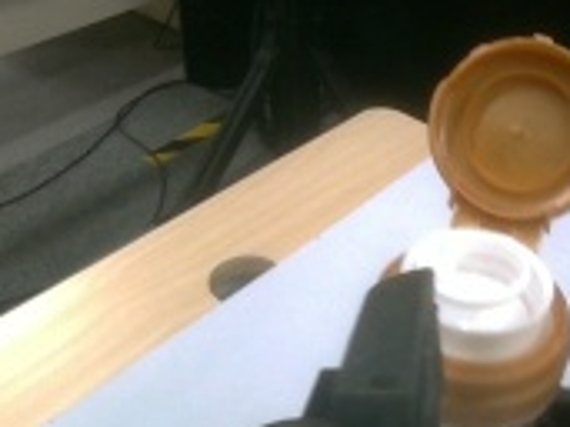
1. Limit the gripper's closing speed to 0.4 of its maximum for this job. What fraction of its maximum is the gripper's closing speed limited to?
0.4 of maximum
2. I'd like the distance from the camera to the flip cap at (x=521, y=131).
152 millimetres from the camera.
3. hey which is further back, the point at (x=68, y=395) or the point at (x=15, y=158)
The point at (x=15, y=158) is the farther one.
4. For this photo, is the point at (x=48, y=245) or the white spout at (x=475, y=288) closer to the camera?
the white spout at (x=475, y=288)
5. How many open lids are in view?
One
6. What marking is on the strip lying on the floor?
Yellow and black stripes
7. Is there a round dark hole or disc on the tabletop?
Yes
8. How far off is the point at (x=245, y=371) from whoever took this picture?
It's about 418 millimetres away.
